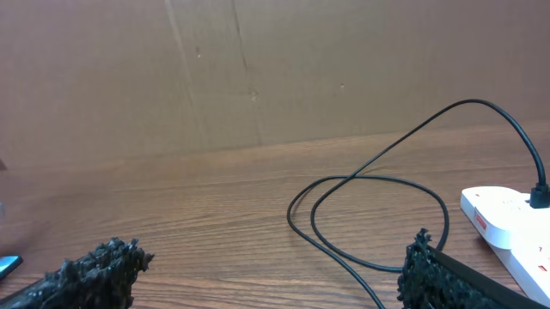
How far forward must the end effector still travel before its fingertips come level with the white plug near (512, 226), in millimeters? 130
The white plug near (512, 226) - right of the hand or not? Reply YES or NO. YES.
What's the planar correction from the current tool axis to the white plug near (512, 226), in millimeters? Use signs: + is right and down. [217, 93]
